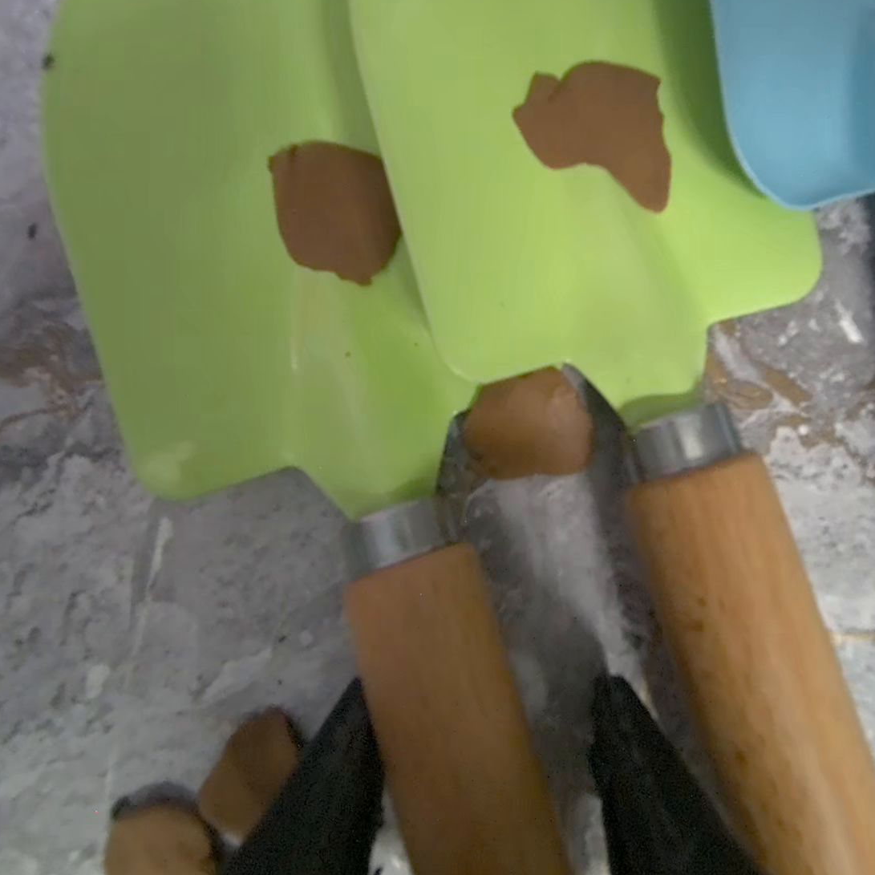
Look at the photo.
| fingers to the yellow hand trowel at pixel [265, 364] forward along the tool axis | 0.8 in |
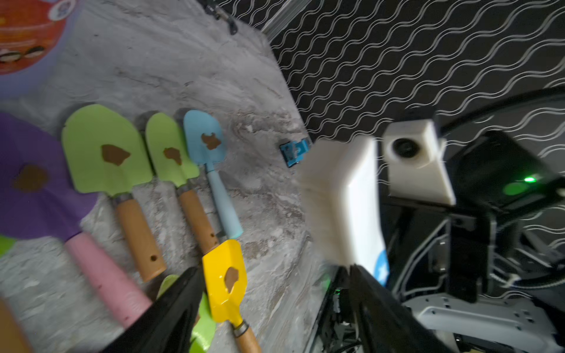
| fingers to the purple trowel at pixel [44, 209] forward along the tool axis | 3.0 in |
